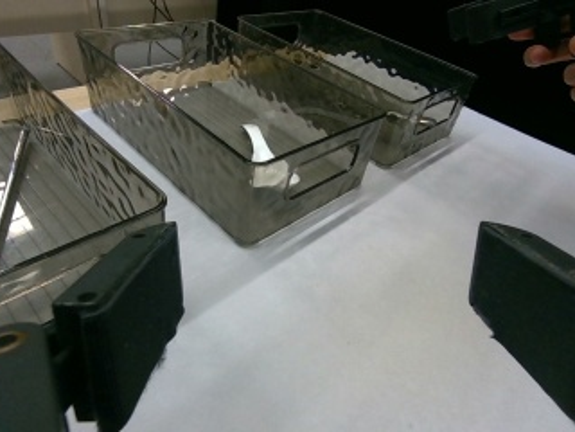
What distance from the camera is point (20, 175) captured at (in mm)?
316

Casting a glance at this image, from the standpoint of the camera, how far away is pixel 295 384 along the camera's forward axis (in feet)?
0.724

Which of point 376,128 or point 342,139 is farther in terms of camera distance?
point 376,128

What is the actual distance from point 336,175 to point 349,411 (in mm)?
183

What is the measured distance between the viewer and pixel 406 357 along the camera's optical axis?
0.243m

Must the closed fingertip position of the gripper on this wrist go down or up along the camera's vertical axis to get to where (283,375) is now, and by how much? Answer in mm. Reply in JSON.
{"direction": "down", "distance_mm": 84}

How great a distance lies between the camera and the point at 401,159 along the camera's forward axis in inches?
16.41

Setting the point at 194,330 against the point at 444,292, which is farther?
the point at 444,292

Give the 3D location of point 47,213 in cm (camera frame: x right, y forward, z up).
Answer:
(-17.6, 28.9, 0.2)

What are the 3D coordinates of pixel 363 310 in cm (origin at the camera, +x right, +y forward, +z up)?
(5.3, 26.6, -6.5)

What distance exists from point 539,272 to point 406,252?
25.0 cm

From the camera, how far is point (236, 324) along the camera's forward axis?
24.4 centimetres

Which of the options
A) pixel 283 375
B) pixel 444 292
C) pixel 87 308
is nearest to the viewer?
pixel 87 308

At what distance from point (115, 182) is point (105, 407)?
205mm

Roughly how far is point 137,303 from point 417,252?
27.8 cm

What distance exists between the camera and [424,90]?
49.5 centimetres

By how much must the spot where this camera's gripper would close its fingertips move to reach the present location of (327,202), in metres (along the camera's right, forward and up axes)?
(0.024, 0.231, 0.020)

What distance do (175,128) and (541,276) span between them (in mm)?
271

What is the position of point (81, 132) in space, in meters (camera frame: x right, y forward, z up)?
(-0.136, 0.260, 0.055)

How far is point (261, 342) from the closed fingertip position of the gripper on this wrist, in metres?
0.145

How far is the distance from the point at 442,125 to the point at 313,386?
1.139 feet

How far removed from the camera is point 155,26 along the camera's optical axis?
16.20 inches

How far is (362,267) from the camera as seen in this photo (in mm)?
296

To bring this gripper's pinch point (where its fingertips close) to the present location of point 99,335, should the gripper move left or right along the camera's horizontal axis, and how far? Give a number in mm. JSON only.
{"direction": "left", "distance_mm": 43}

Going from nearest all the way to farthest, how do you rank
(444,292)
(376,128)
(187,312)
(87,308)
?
(87,308), (187,312), (444,292), (376,128)

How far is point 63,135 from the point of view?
0.290 meters

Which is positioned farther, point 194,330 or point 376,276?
point 376,276
